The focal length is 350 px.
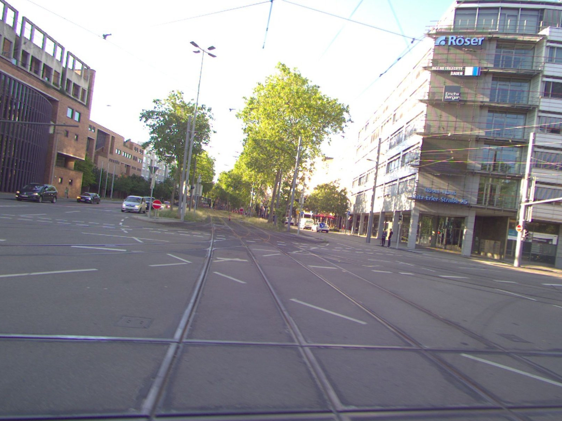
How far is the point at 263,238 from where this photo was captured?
73.9 ft

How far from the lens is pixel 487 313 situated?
7.45 m

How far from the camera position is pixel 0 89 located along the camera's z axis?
3571 centimetres

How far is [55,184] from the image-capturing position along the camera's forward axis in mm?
50199

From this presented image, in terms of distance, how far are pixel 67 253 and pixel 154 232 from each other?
8212 mm

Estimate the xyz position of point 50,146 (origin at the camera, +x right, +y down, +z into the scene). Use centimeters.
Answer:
(-3163, -841, 4893)

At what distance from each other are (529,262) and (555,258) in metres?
2.57

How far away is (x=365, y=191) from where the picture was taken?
5965 cm

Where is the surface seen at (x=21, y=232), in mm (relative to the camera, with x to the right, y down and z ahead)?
(-8005, 653, 10980)

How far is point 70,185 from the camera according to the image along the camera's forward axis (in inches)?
2117

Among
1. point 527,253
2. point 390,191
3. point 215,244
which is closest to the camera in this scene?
point 215,244

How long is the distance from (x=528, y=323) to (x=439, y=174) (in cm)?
3077

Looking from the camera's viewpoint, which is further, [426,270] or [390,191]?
[390,191]

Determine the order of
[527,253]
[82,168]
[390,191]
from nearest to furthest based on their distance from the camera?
[527,253]
[390,191]
[82,168]

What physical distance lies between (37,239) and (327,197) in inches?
2260

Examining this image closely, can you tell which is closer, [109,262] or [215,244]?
[109,262]

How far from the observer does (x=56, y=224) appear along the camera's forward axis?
1478 centimetres

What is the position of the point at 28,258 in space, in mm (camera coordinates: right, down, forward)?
(-5114, 945, 7204)

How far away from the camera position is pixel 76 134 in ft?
177

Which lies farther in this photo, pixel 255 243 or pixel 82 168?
pixel 82 168

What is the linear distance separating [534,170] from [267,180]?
39.3m

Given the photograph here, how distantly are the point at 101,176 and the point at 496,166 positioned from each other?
2981 inches

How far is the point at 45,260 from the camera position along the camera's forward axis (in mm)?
7249
